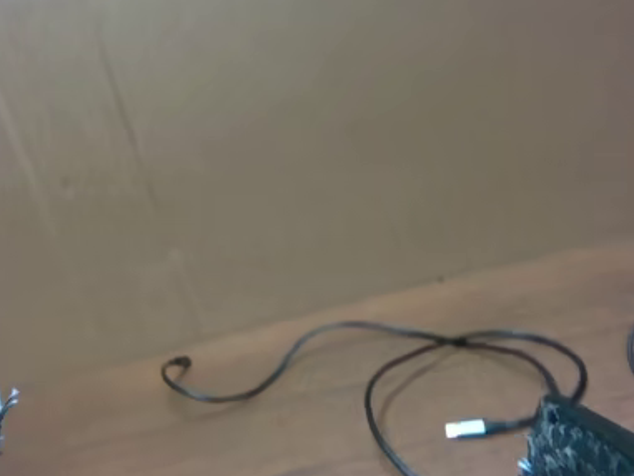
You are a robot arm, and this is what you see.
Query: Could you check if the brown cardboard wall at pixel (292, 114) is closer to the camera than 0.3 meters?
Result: no
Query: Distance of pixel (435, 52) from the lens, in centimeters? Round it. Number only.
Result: 58
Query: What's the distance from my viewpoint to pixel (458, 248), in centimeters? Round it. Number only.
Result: 66
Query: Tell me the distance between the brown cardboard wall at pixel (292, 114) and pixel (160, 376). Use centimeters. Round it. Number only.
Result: 34
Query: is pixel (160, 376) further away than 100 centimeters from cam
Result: no
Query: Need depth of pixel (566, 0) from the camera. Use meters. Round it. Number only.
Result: 0.57
